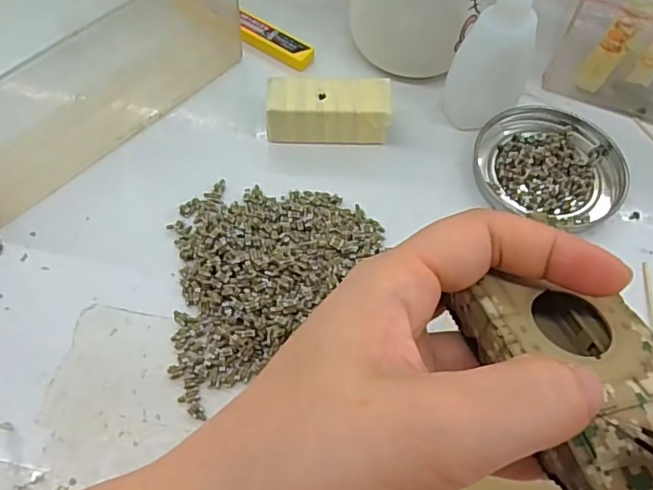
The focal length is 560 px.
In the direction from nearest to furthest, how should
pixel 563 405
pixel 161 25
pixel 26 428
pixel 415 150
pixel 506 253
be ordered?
pixel 563 405
pixel 506 253
pixel 26 428
pixel 415 150
pixel 161 25

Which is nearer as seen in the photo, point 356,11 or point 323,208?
point 323,208

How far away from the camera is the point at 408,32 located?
1.020 ft

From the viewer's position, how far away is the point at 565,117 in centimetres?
31.6

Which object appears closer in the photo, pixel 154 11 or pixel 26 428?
pixel 26 428

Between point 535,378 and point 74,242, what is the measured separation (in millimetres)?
227

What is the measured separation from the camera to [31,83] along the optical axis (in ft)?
1.02

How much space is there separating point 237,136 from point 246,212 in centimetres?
5.4

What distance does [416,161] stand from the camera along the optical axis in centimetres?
30.5

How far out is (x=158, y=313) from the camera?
10.07 inches

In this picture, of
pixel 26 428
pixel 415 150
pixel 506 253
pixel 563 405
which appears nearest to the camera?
pixel 563 405

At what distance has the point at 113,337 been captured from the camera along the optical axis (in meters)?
0.25

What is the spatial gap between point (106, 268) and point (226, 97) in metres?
0.12

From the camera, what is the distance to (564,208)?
289 millimetres

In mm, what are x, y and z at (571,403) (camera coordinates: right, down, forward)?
(53, 34, 120)

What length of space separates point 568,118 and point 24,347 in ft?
0.99

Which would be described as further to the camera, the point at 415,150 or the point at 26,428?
the point at 415,150

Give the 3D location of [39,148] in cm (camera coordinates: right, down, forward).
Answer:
(-15.1, -5.1, 29.6)

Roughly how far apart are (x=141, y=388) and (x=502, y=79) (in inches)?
9.09

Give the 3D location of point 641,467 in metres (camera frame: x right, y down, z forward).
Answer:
(0.079, 0.056, 0.138)

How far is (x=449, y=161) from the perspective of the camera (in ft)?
0.99

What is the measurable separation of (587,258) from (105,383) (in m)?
0.20

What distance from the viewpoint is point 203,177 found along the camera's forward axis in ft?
0.96
